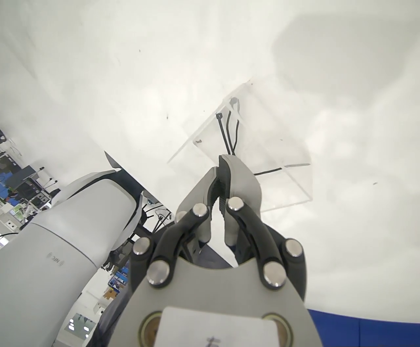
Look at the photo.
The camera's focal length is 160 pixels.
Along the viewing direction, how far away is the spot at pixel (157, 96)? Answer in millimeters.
160 mm
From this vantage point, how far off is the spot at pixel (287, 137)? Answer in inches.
5.1 in
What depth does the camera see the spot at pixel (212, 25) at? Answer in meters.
0.102 m
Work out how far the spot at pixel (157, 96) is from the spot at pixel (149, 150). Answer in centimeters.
8.9 cm
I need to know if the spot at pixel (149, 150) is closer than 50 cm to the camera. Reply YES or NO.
YES
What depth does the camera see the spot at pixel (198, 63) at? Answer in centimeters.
12.2 cm
